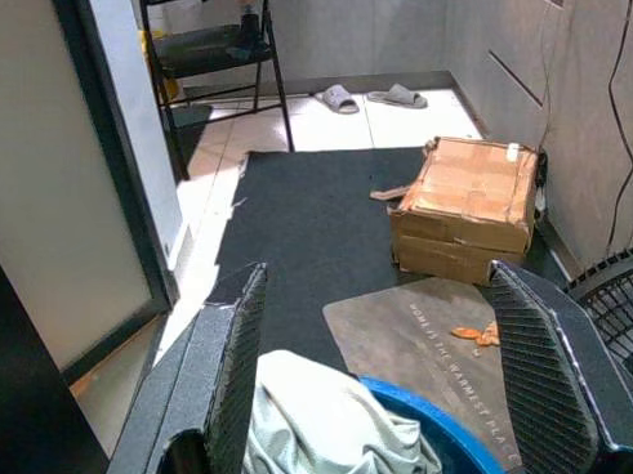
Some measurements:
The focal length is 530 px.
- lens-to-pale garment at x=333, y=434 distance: 41.7 cm.
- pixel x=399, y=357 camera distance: 112.1 cm.
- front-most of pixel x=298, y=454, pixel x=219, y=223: Pixel x=298, y=454.
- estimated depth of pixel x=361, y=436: 42.3 cm.
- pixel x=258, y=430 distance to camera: 42.0 cm.
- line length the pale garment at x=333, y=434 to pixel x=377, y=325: 79.3 cm.
